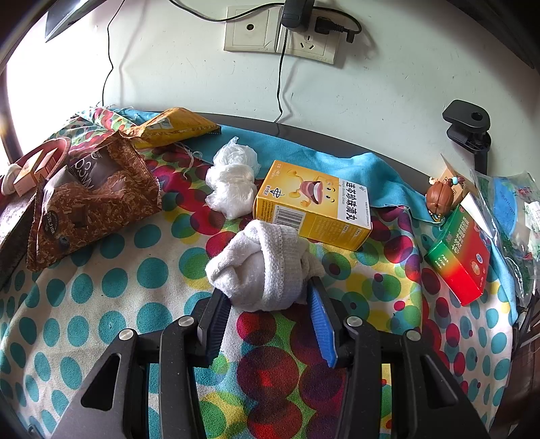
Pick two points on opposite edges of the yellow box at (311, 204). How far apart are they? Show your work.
True size ≈ 8.5 cm
Endpoints: (260, 188), (371, 223)
Size in pixels = sqrt((371 - 260)^2 + (223 - 188)^2) = 116 px
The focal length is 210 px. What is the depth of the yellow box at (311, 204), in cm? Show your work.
Depth = focal length * true size / size in pixels = 210 * 8.5 / 116 = 15.4 cm
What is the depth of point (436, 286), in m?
0.14
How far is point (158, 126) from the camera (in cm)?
16.9
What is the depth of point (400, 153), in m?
0.29
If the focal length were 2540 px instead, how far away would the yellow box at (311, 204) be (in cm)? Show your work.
Depth = focal length * true size / size in pixels = 2540 * 8.5 / 116 = 186.1 cm
